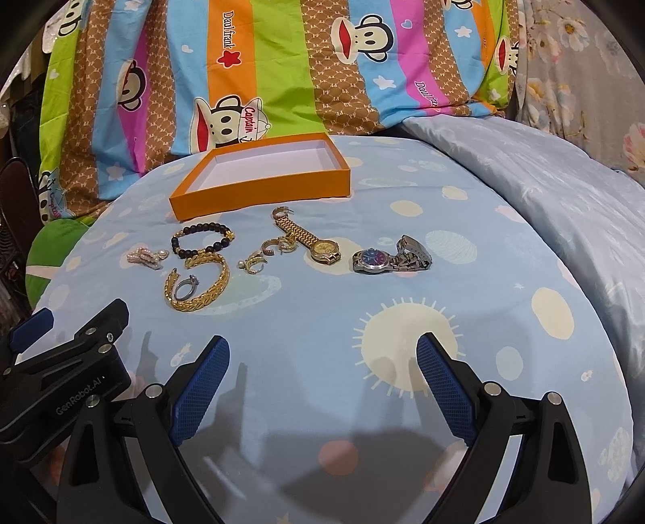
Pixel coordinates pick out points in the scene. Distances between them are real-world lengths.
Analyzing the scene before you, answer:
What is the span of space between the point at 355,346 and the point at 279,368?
0.046 meters

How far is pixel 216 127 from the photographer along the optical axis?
0.498 metres

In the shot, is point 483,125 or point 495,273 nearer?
point 495,273

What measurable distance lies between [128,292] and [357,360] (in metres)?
0.209

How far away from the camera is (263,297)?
0.561 feet

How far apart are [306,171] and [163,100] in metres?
0.586

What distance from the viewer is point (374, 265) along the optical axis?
0.592 feet

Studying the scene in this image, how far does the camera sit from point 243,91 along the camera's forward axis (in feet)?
1.639

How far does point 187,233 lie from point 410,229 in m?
0.228

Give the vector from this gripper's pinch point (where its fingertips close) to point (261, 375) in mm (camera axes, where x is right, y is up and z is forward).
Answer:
(-36, -22, 1)

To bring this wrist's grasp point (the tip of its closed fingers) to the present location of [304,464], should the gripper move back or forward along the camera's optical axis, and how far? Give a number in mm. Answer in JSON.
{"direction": "back", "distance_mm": 35}

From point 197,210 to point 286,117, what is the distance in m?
0.438

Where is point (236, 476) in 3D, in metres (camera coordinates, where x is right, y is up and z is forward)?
(-0.044, -0.102, 0.088)

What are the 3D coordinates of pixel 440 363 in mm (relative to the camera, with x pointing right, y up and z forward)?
(47, -37, 89)

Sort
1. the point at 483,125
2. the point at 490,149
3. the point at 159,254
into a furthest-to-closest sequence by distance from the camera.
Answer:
the point at 483,125
the point at 490,149
the point at 159,254

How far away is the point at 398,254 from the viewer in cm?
18.3

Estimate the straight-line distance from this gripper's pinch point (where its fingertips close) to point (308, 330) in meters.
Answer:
0.024

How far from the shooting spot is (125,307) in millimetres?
121

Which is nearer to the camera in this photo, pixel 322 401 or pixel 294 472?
pixel 294 472

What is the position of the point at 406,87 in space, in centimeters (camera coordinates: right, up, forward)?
(23.9, 53.2, 54.9)

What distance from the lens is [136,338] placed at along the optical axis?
0.477 feet

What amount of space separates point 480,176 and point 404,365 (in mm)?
336

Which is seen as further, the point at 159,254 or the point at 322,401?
the point at 159,254

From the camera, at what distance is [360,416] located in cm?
11.1

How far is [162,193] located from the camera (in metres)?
0.335

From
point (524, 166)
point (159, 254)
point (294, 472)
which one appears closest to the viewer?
point (294, 472)

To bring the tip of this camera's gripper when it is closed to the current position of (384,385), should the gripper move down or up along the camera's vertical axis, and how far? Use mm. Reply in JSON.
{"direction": "down", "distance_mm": 25}
